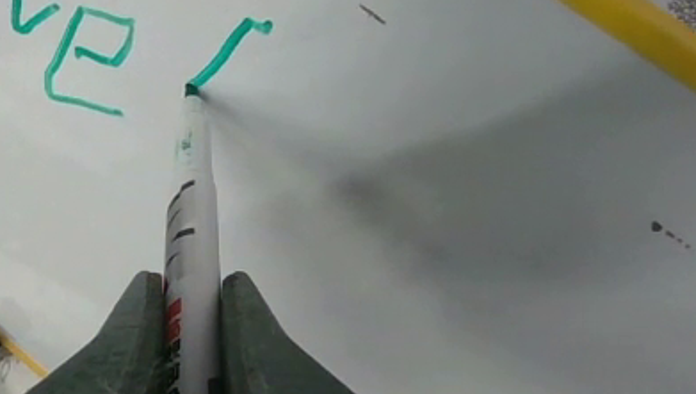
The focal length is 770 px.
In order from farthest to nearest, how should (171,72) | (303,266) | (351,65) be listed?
1. (303,266)
2. (171,72)
3. (351,65)

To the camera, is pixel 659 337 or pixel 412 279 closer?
pixel 659 337

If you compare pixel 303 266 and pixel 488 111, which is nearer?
pixel 488 111

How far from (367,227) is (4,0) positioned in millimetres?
113

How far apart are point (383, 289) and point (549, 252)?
4.4 cm

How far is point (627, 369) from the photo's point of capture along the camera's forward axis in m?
0.176

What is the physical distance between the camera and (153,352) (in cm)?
10.2

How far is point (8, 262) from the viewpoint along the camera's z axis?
279 mm

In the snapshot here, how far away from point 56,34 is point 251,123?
6.0 cm

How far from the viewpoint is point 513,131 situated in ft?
0.501

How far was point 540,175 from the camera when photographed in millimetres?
157

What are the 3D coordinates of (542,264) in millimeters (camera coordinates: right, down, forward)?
(39, 14, 170)

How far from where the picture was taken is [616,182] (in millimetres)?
151

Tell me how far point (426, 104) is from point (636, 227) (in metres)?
0.045

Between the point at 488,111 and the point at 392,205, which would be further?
the point at 392,205

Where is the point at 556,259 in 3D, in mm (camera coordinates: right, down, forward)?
(41, 13, 168)

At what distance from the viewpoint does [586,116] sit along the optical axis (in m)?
0.144

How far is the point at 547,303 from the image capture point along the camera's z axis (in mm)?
176

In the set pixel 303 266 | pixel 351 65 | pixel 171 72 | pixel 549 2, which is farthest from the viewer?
pixel 303 266

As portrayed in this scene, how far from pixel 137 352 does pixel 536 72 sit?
0.282ft

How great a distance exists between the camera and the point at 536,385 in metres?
0.191

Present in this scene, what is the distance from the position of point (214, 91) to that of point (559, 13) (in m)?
0.080

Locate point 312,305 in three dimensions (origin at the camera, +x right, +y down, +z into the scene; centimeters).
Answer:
(-1.0, 3.0, 21.2)
